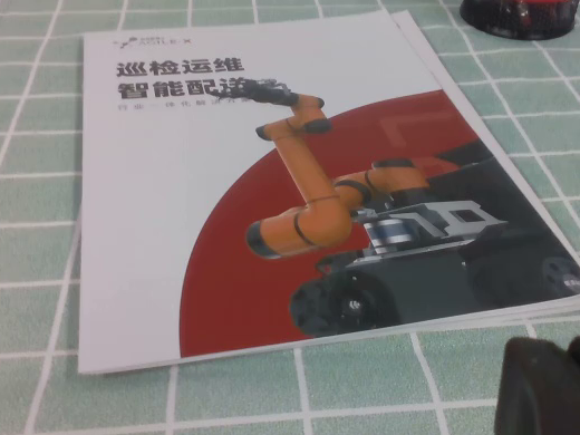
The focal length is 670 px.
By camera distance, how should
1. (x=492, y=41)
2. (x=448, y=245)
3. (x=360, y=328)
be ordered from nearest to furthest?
(x=360, y=328), (x=448, y=245), (x=492, y=41)

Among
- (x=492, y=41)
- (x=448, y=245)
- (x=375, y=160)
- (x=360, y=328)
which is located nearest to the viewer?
(x=360, y=328)

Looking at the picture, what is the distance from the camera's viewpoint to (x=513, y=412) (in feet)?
0.31

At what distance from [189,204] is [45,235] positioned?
0.225ft

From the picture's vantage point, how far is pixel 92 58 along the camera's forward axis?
454 mm

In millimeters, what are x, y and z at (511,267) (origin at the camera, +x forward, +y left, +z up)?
(303, -100, -22)

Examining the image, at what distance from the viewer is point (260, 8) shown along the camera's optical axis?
519mm

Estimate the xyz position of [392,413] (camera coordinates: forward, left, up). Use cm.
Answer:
(24.6, -3.7, -7.2)

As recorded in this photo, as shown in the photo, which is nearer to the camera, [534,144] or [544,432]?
[544,432]

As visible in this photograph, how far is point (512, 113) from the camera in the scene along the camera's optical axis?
0.41 metres

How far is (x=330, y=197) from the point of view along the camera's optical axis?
0.34m

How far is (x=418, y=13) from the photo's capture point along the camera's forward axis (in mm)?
513

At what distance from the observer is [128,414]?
0.24 metres

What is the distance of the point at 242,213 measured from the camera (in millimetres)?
331

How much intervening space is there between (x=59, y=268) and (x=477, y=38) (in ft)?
1.09

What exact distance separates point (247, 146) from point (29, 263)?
130 mm

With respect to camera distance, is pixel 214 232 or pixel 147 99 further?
pixel 147 99

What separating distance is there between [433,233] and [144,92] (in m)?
0.20

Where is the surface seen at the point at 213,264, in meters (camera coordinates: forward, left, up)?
(0.303, 0.034, -0.021)

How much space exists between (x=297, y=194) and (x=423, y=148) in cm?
8.1

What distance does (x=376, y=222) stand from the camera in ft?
1.07

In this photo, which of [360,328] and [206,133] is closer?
[360,328]

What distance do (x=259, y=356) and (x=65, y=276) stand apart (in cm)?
9.8
